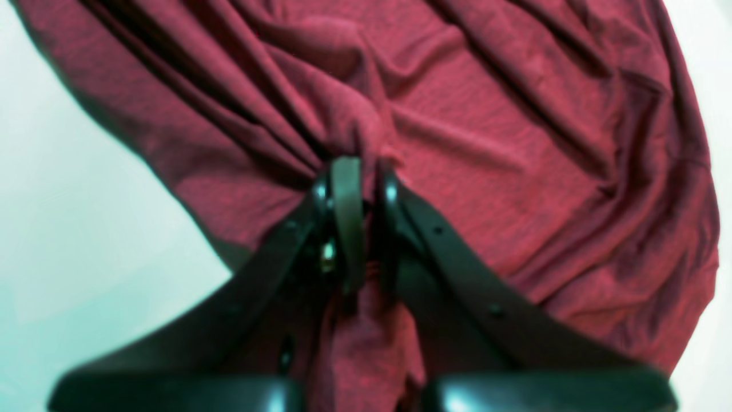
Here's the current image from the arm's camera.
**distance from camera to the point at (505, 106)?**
Close to 163 millimetres.

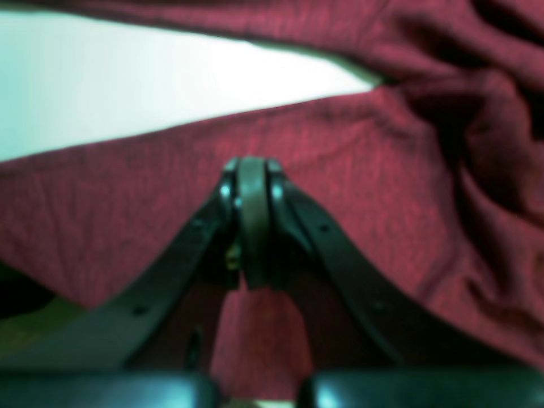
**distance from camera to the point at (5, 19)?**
Close to 145 millimetres.

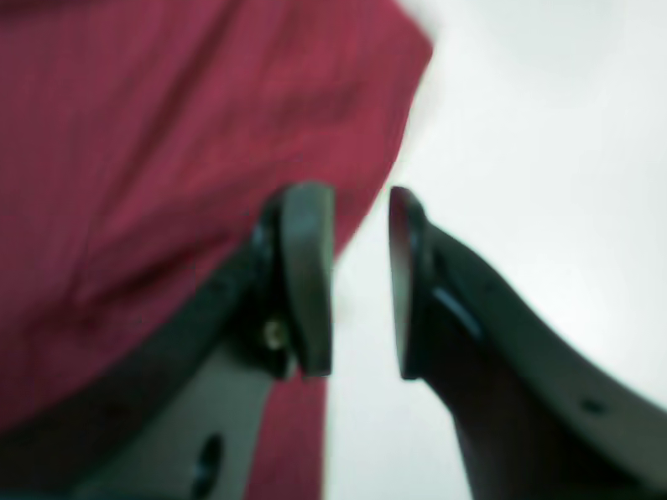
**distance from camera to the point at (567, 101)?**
Close to 245 millimetres.

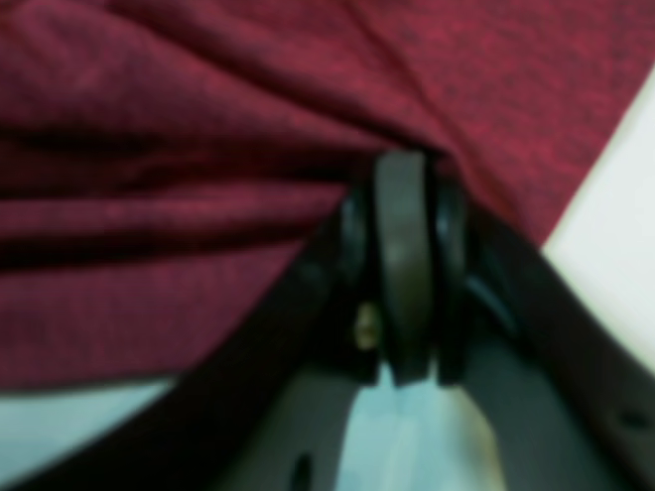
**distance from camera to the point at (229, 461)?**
Close to 56 millimetres.

